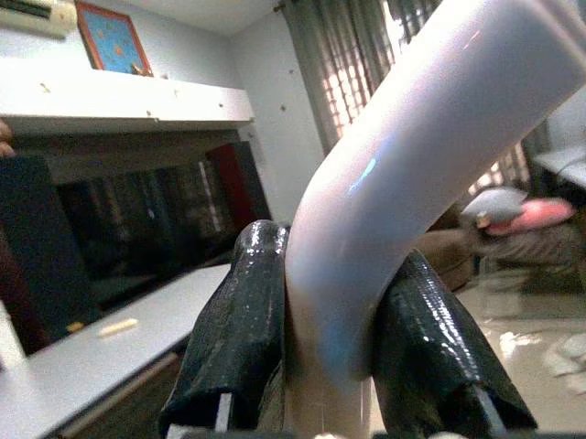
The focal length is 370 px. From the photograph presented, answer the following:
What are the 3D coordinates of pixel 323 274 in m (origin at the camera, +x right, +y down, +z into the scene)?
(0.006, 0.010, 0.065)

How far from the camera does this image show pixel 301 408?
77 millimetres

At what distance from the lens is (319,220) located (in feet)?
0.213

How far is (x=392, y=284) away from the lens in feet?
0.220

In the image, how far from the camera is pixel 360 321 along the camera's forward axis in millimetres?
68

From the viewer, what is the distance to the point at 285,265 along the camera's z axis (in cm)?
7.3

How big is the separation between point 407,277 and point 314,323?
1.9cm

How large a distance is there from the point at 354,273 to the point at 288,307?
0.016 metres

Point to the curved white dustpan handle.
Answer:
(394, 173)

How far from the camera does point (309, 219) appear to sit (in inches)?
2.63

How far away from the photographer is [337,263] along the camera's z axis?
2.50 inches

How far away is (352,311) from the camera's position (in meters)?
0.066

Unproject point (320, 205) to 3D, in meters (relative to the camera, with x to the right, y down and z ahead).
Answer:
(0.005, -0.002, 0.065)

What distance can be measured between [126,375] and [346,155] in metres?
0.951
